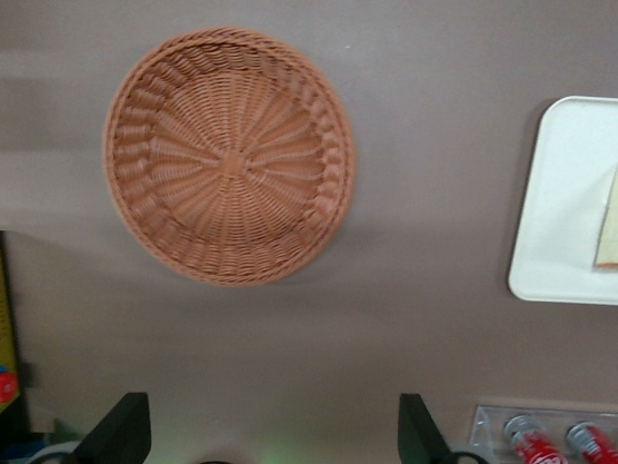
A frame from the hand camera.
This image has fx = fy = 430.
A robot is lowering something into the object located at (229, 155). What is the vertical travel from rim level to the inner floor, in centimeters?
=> 4.5
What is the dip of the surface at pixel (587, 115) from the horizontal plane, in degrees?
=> 1
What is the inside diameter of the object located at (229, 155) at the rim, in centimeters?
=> 27.5
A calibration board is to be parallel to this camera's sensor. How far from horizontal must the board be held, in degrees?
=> 14
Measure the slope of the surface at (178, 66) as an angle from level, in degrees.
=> 61
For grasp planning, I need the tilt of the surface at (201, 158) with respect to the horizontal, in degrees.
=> 3
